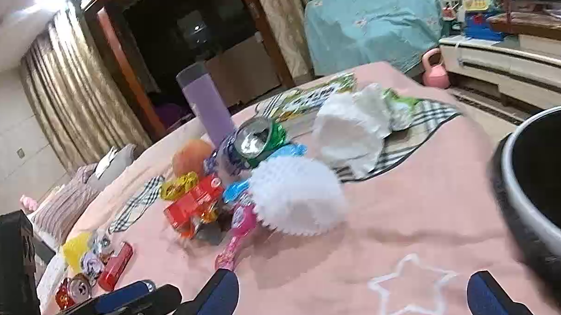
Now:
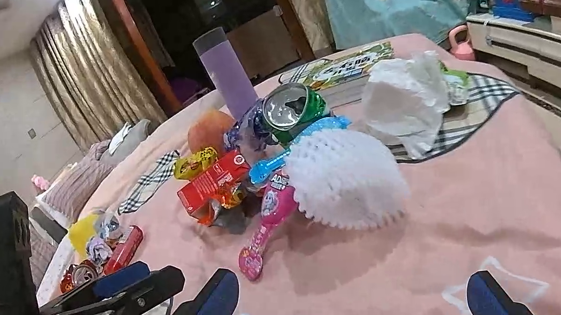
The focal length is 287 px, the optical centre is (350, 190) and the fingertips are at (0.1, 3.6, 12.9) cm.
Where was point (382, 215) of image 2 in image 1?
[325, 224]
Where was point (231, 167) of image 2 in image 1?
[209, 189]
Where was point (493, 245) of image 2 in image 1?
[415, 244]
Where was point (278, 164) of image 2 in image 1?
[246, 185]
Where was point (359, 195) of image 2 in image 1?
[306, 209]
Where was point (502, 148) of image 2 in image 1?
[433, 164]
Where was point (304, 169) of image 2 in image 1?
[261, 189]
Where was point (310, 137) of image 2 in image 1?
[267, 163]
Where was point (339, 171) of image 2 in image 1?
[289, 190]
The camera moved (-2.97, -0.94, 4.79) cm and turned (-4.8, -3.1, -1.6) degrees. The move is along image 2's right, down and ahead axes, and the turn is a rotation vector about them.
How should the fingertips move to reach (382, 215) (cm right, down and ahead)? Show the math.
Match in image 1: (325, 224)
Lens distortion: small
With the camera's turn undone = (325, 224) rotated by (4.8, 3.1, 1.6) degrees = (340, 199)
Shift in x = 340 - 382 = -42 px
Pixels from centre = 340 - 350 = -10 px
Depth = (focal length * move right - pixels from centre * move ahead) / shift = (287 * (-2.97) - (-10) * 4.79) / (-42) = (-852.39 - (-47.9)) / (-42) = -804.49 / (-42) = 19.2 cm
Right of the camera = (x - centre x) * depth / focal length = (382 - 350) * 19.2 / 287 = 2.1 cm
Down from the camera = (y - centre y) * depth / focal length = (215 - 190) * 19.2 / 287 = 1.7 cm
From the fingertips = (right, down, depth) - fingertips = (2.1, 1.7, 19.2) - (0.1, 3.6, 12.9) = (2.0, -1.9, 6.3) cm
Between the fingers? no
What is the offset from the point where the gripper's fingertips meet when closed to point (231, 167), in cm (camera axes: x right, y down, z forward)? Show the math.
Match in image 1: (209, 189)
Lens distortion: too large to triangulate
Depth ~ 28.1 cm
Right of the camera ~ -12.4 cm
Down from the camera ~ -2.4 cm
From the fingertips = (right, down, depth) - fingertips = (-12.4, -2.4, 28.1) - (0.1, 3.6, 12.9) = (-12.5, -6.0, 15.2) cm
Between the fingers? no
